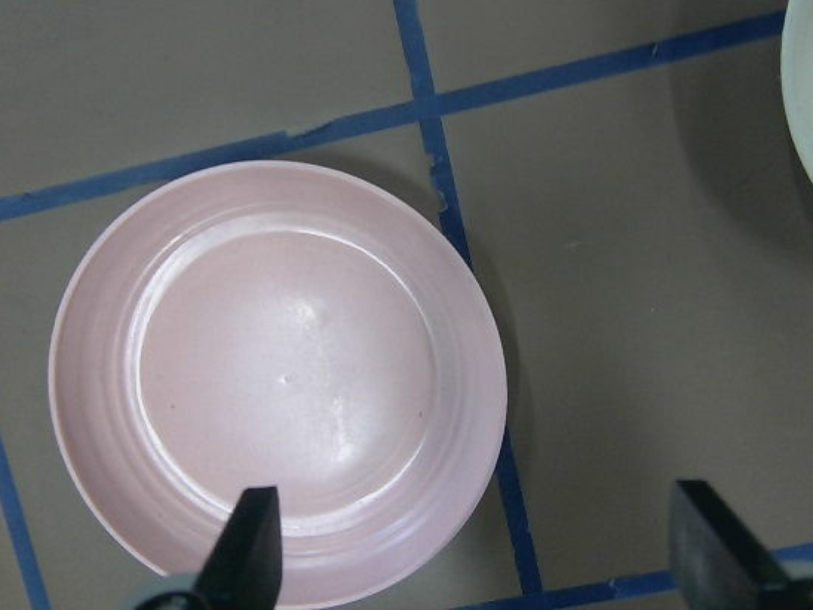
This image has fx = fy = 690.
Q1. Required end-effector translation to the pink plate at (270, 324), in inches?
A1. 3.2 inches to the left, 0.3 inches up and 6.4 inches forward

